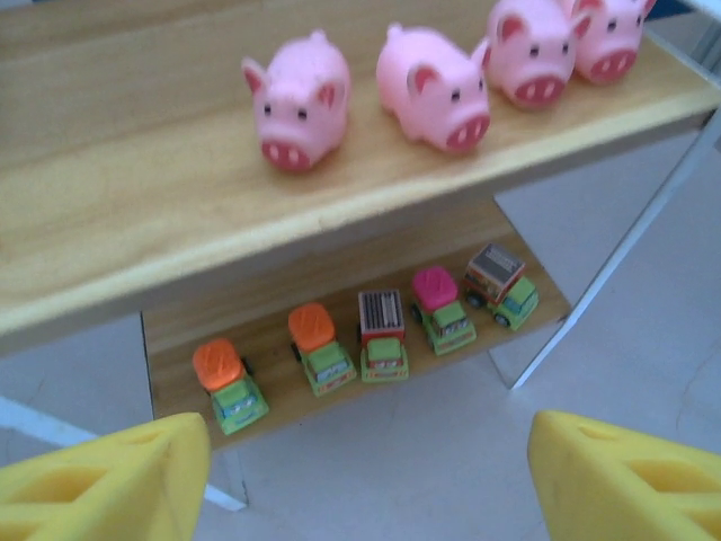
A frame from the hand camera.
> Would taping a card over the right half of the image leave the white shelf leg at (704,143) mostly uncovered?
no
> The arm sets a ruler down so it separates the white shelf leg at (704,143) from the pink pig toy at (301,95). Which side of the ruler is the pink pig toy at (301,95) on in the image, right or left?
left
